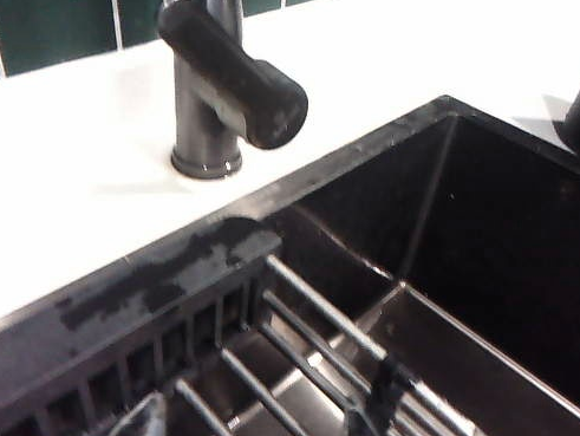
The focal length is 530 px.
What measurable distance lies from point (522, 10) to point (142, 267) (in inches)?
24.67

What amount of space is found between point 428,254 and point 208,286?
311 mm

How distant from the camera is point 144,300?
0.271m

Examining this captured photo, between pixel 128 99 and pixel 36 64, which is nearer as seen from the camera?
pixel 36 64

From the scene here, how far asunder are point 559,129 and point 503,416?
10.06 inches

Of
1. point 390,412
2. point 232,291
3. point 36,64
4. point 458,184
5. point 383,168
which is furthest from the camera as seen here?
point 458,184

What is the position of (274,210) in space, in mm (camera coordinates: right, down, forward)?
(-10, -5, 339)

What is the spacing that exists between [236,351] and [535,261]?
0.892 feet

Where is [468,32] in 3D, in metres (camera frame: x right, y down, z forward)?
(0.206, -0.215, 0.611)

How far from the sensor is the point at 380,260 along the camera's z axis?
50.7cm

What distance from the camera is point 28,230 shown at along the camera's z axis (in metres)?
0.310

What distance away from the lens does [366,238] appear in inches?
18.06

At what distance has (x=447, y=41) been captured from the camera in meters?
0.583

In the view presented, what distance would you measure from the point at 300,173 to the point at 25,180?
0.176 meters

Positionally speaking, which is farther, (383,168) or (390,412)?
(383,168)

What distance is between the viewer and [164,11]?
0.211m

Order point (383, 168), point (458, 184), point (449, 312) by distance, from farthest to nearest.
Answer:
point (449, 312), point (458, 184), point (383, 168)

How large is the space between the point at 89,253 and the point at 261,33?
0.781ft

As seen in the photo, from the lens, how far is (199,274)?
28.8 centimetres

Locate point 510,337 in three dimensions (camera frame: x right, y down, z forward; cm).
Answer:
(20.9, 11.3, 50.6)

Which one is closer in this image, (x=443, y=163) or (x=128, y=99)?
(x=128, y=99)

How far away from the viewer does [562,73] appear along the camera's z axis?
1.805 feet

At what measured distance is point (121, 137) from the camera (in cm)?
38.3
